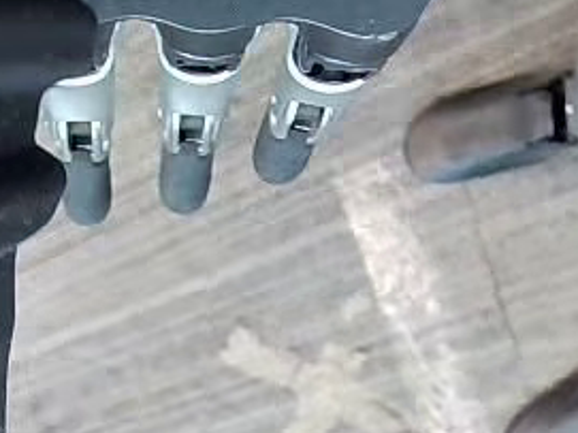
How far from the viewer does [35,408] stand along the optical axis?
0.71m

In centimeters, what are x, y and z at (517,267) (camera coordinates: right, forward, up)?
(19.3, 63.3, -5.0)

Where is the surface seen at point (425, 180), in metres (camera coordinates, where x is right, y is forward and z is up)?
(0.113, 0.624, 0.027)

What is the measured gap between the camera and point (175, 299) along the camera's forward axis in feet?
2.20

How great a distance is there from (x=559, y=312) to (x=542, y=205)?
3.70 inches

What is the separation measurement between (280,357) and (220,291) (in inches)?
3.58

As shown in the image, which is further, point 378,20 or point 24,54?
point 378,20

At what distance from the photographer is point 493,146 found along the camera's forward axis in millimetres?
589

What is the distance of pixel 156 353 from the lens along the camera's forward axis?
2.225 feet

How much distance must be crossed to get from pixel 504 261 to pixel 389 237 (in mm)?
97

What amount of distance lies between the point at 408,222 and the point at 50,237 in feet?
1.19

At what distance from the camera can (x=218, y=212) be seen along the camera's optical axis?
0.66 m

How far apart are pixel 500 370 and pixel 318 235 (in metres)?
0.20

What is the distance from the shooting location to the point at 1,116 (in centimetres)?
5.8

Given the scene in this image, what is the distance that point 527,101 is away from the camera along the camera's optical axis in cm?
58.0

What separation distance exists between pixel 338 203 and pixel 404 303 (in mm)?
112

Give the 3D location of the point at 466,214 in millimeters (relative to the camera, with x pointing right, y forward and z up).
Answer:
(149, 634, -3)

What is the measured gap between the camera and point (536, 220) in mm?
630

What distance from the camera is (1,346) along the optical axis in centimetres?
6.3
